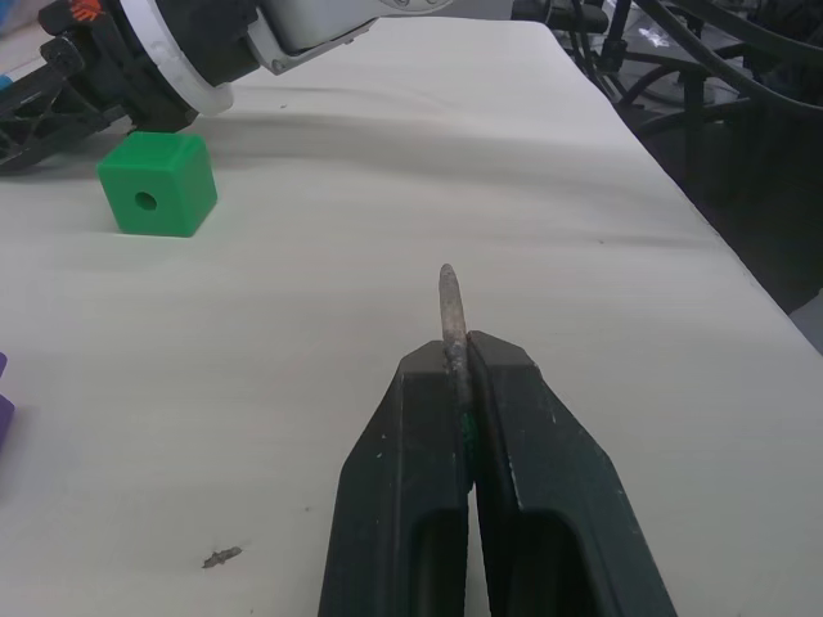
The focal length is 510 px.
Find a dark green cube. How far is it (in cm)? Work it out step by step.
Position in the image: (156, 176)
Endpoints: (102, 184), (214, 184)
Apparent size = 214 − 102 = 112 px
Physical size ≈ 3.9 cm
Distance = focal length × physical size / apparent size = 510 × 3.9 / 112 = 17.8 cm
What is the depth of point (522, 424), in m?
0.069
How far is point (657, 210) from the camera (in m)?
0.222
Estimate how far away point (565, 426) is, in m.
0.069
